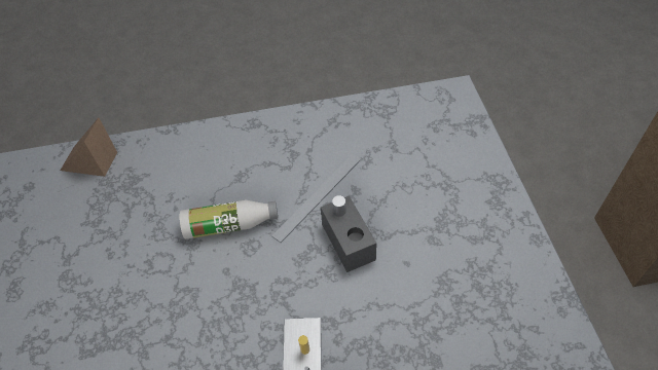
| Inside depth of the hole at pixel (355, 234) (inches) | 0.6 inches |
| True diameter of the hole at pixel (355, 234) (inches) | 1.0 inches |
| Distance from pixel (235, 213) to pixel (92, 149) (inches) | 11.6 inches |
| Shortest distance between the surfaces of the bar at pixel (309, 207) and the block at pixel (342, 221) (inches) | 1.3 inches |
